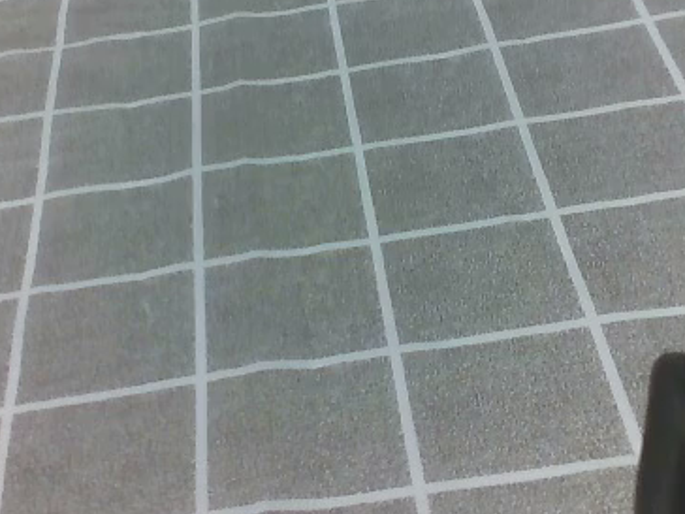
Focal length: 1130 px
### Along the viewing direction, how far away is the point at (275,140) (millimeters)? Tell me briefly.
That's 340 mm.

### Does the point at (234,21) sit beyond the 700 mm mark from the camera?
no

### In this picture, how far from the camera is the point at (420,379) (millimeters)? Tell me briefly.
Roughly 273 mm from the viewpoint.

### Distance to the point at (300,68) exceeds distance to the point at (198,360) by how much (millimeters)? Tell me briefly.
I'd say 79 mm.

### Report the point-to-point distance between the point at (198,360) and the point at (322,313). Use millimeters. Tell me briefly.
approx 34 mm

### If I drew a straight line from the point at (234,21) to the point at (51,187), how long would it be (millimeters)? Tell me briefly.
About 93 mm, straight-line.

### Is it the point at (322,313) or the point at (51,187) that's farther from the camera? Tell me briefly.
The point at (51,187), I'd say.

### Please compute the straight-line distance between the point at (420,379) and the point at (300,68). Use millimeters. Tell me briefly.
approx 132 mm

